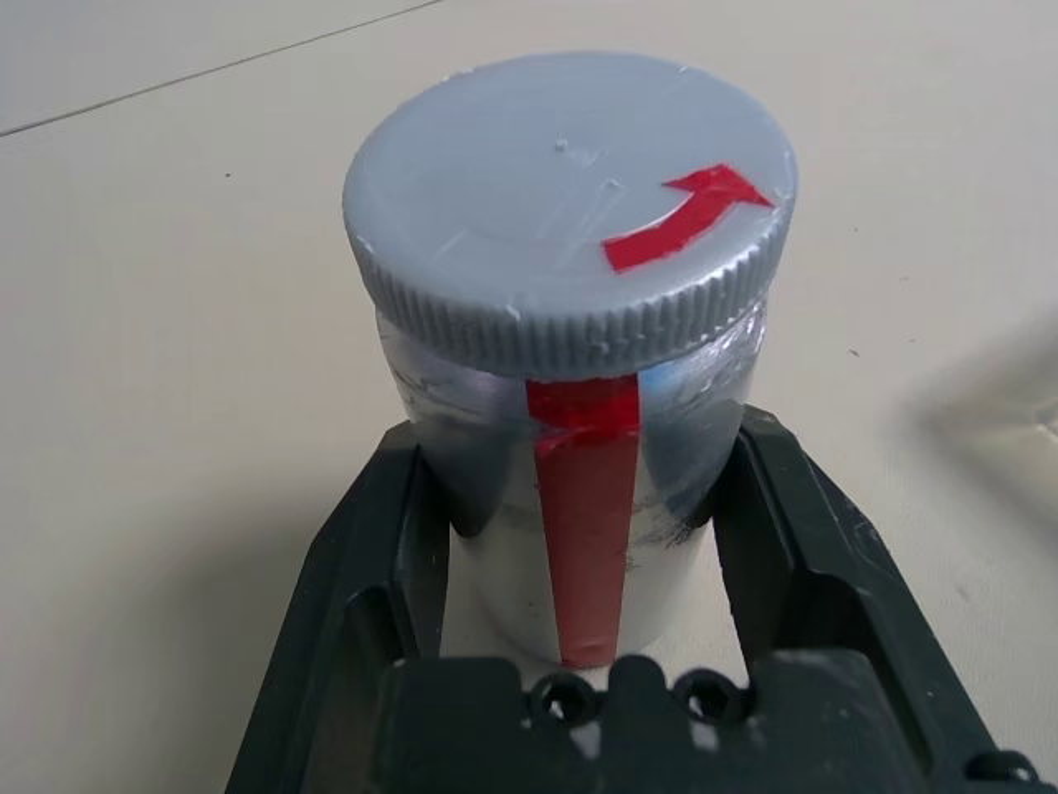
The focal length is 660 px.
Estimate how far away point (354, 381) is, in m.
0.190
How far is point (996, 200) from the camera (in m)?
0.234
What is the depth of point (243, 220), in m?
0.235
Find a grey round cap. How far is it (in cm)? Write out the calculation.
Location: (571, 215)
Opposite edges: (344, 216), (789, 216)
Size in the image = 789 − 344 = 445 px
Real size ≈ 4.3 cm
Depth = focal length × real size / size in the image = 660 × 4.3 / 445 = 6.4 cm
